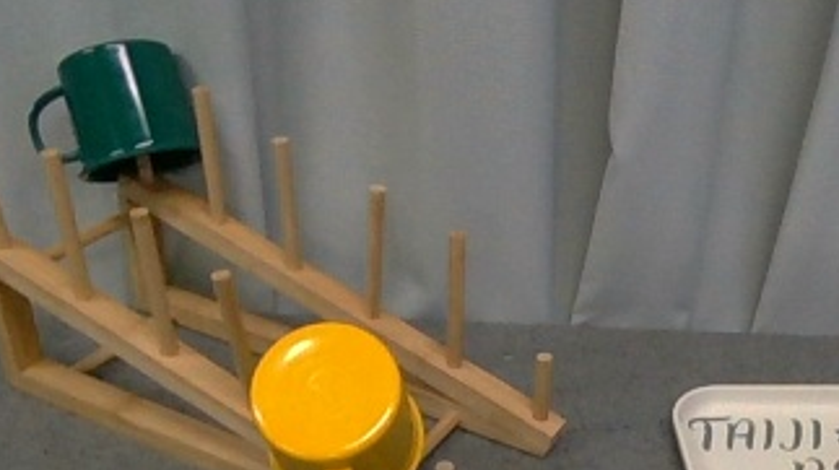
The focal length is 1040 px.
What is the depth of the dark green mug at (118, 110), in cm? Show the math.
Real span ≈ 10.2 cm
Edges: (31, 124), (190, 99)
Span in pixels = √((190 - 31)² + (124 - 99)²) = 161 px
Depth = focal length · real span / span in pixels = 1040 · 10.2 / 161 = 65.9 cm
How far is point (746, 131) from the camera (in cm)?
65.5
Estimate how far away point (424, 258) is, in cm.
68.6
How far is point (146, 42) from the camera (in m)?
0.61
